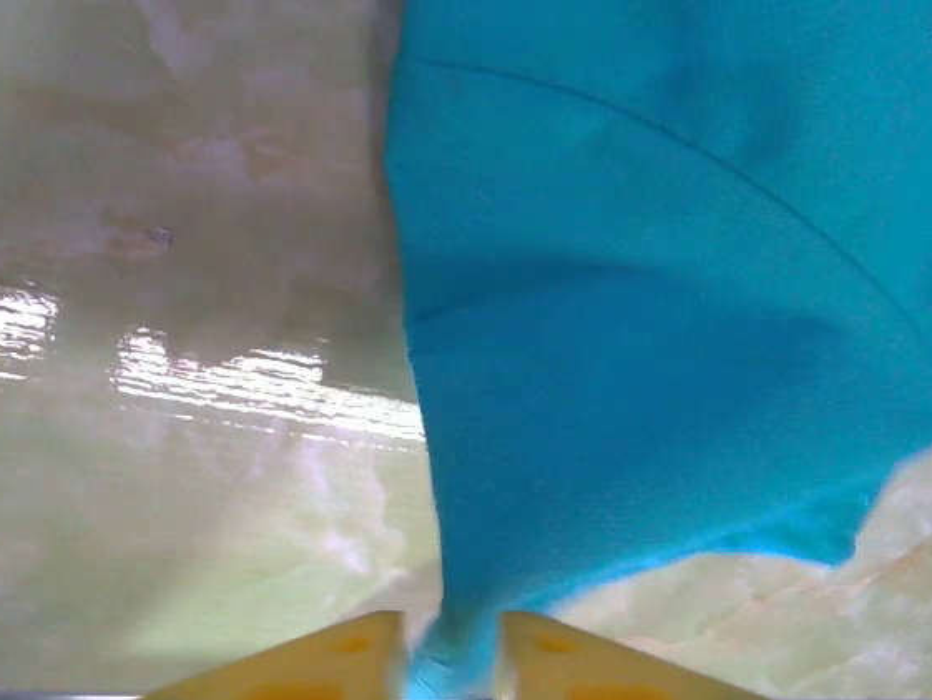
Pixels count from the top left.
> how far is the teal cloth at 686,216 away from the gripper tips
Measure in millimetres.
105
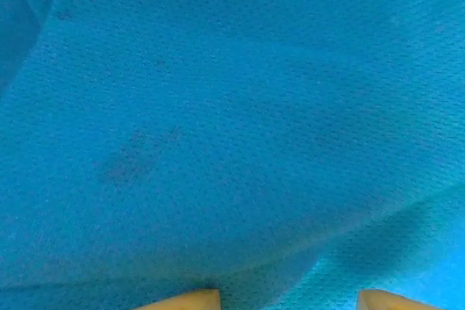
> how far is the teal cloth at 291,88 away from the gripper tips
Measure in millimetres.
44
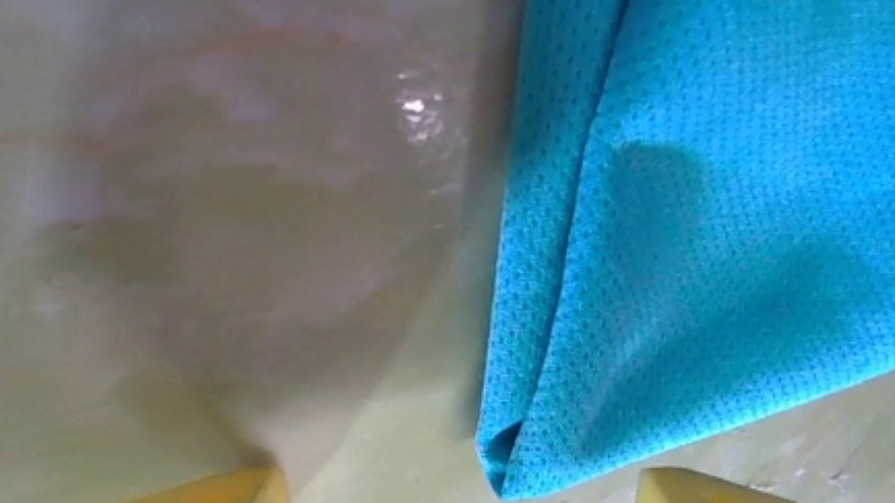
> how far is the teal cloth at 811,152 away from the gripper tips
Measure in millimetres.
55
